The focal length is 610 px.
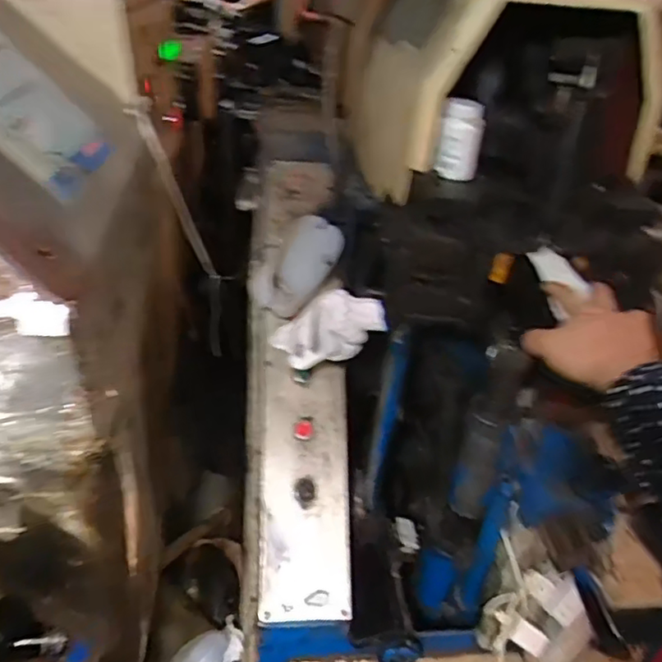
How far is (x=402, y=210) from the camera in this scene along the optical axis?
32.07 inches

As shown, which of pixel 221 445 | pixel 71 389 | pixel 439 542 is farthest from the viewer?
pixel 221 445

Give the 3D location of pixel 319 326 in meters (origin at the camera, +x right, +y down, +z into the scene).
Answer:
(-0.015, -0.006, 0.816)

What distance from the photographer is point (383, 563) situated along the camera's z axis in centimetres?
97.2

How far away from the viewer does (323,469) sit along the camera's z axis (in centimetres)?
93.0

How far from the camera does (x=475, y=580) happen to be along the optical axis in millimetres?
959

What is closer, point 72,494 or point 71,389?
point 71,389

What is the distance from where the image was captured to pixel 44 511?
23.55 inches

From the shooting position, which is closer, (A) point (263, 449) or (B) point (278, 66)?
(A) point (263, 449)

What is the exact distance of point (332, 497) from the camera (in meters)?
0.917

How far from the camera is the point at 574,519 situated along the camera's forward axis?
663 mm

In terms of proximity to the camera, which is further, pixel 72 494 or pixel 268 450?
pixel 268 450

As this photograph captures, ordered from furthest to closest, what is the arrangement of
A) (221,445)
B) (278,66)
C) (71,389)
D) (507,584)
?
(278,66) → (221,445) → (507,584) → (71,389)

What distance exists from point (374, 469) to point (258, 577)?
0.245m

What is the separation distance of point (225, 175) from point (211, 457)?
0.777 meters

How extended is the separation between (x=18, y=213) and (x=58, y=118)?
216mm

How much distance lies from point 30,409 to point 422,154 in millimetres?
530

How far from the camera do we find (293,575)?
2.880ft

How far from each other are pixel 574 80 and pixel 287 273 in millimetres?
501

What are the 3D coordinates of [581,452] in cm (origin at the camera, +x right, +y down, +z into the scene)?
(26.8, 13.0, 65.5)

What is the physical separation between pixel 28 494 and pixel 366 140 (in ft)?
2.404

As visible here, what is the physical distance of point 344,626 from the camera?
2.836ft

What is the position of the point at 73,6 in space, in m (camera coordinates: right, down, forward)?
(-0.335, -0.422, 0.796)
